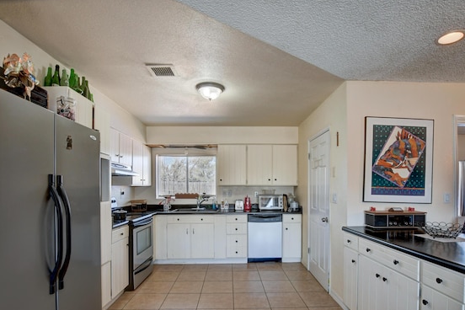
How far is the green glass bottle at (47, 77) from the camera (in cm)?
192.5
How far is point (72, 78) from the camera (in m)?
2.105
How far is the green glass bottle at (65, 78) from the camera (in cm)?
196.9
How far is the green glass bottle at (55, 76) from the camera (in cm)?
192.8
